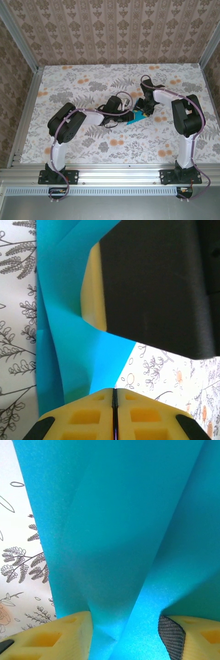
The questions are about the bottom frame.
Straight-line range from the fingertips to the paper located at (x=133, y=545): 4 cm.
